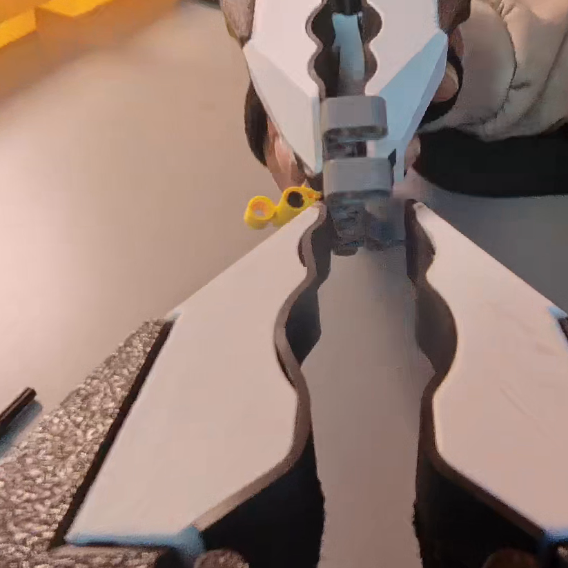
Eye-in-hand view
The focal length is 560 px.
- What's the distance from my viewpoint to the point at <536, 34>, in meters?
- Around 0.295 m.
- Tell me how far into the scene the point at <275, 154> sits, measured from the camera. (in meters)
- Around 0.224 m.
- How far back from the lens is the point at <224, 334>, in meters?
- Around 0.096 m.
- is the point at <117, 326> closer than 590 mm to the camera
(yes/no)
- Yes.
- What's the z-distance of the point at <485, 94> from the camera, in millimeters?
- Around 306 mm.
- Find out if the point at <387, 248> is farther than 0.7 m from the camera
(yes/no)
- No.
